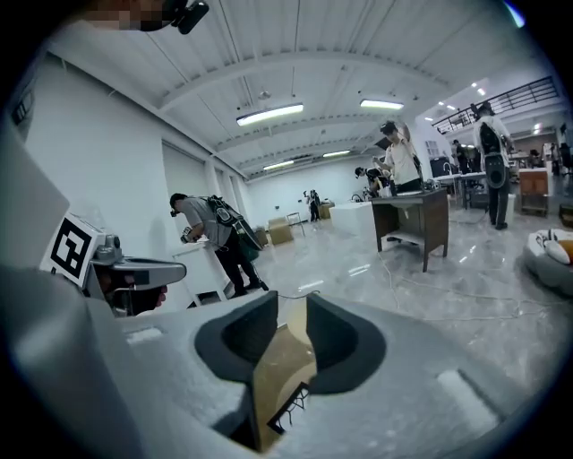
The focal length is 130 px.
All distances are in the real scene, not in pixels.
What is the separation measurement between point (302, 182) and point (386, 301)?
463.7 centimetres

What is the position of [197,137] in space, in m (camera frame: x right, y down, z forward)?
(-1.839, -1.744, 2.090)

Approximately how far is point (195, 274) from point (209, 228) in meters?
0.679

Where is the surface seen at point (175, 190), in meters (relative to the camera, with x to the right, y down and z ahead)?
(-1.921, -0.589, 1.821)

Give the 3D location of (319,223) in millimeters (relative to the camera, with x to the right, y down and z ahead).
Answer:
(1082, -83, 5038)

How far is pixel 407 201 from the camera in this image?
108.0cm

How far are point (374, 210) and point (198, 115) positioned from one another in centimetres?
324.8

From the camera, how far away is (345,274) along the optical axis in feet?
4.959

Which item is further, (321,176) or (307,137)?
(321,176)

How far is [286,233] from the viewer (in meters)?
3.766

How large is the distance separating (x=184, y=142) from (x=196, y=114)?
1.895 ft

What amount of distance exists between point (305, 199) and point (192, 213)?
4.223m

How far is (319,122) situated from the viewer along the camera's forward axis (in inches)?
115.53

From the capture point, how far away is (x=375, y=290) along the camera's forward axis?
3.548ft

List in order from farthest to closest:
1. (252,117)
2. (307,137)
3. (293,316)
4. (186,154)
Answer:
(307,137)
(186,154)
(252,117)
(293,316)

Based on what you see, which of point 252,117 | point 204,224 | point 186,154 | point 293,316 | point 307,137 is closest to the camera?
point 293,316

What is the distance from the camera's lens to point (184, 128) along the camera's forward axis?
5.567ft

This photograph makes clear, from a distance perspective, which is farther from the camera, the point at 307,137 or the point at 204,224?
the point at 307,137

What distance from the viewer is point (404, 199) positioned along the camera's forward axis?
1.122m

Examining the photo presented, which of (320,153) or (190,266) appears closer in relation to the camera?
(190,266)

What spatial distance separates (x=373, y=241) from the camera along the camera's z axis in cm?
212.3

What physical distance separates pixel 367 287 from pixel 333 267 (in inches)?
24.61

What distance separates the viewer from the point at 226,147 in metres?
2.917
